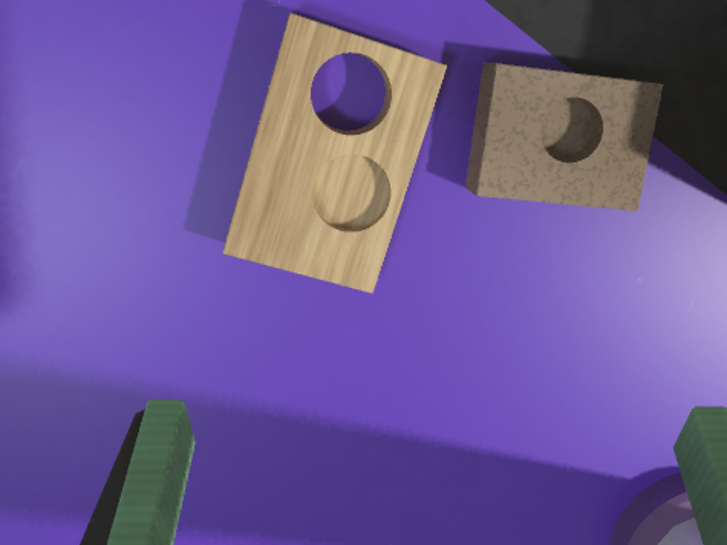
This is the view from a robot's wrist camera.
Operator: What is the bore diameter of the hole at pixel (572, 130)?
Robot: ~1 inch
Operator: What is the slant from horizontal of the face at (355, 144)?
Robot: ~0°
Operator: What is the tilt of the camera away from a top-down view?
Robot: ~18°
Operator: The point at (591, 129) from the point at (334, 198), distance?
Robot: ~5 inches
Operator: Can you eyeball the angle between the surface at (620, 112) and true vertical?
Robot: ~90°
